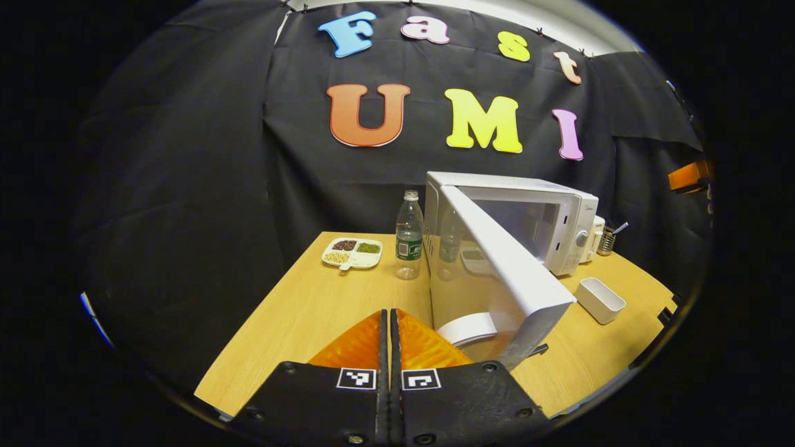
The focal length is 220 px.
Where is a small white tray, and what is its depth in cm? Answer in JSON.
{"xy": [361, 260], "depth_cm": 51.6}
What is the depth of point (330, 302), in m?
0.370
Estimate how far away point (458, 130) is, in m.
0.740
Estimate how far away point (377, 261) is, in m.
0.514
